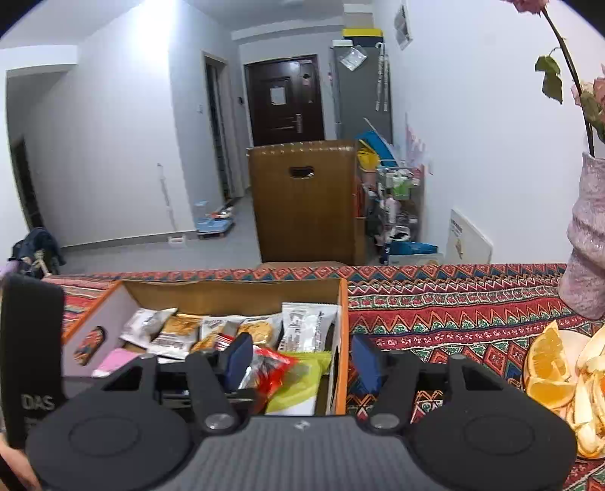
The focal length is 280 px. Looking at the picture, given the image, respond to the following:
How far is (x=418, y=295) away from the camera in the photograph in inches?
14.91

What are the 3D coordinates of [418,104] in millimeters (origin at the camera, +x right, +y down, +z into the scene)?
(736, -1091, 1476)

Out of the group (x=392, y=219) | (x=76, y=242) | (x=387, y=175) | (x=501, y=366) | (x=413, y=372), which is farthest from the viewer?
(x=76, y=242)

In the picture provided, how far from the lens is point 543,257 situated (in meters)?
0.534

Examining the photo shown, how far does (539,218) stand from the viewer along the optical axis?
543mm

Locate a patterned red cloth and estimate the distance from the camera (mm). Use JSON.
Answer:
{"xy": [453, 310], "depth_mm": 341}

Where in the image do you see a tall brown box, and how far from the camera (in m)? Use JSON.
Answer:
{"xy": [302, 203], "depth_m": 0.986}

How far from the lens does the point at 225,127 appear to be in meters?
3.387

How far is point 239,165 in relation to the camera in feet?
12.464

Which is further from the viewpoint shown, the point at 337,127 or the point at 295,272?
the point at 337,127

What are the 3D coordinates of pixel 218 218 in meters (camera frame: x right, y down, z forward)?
(-0.892, -0.566, 2.808)

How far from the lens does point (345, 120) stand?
2.420 m

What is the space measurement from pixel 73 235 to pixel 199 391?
4158mm

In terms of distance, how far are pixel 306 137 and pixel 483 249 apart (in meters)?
3.867

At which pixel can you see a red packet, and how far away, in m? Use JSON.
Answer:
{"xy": [275, 368], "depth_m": 0.252}

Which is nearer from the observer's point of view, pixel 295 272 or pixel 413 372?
pixel 413 372

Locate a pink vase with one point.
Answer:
[589,246]

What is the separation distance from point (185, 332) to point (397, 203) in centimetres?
169.2

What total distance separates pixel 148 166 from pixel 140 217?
1.916ft

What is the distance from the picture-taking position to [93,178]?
2404mm

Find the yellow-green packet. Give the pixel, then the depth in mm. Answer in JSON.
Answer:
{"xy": [298, 385], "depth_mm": 247}

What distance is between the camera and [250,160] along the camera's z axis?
962 mm
